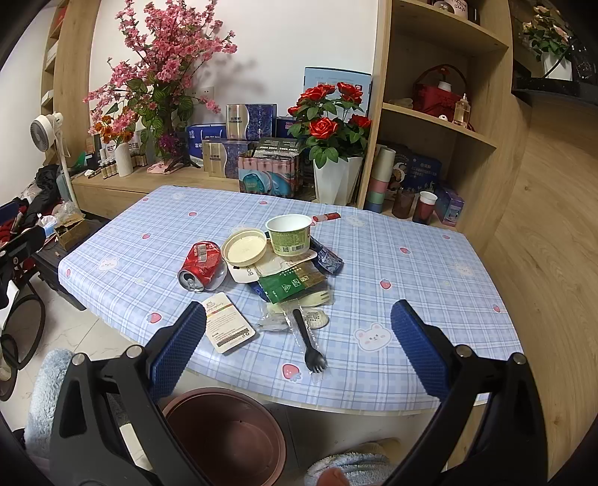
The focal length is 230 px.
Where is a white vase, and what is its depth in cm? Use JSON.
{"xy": [337, 178], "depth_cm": 72.5}
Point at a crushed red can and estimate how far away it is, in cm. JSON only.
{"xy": [204, 268], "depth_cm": 39.2}
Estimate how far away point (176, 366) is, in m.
0.074
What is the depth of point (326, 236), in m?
0.603
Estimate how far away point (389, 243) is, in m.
0.598
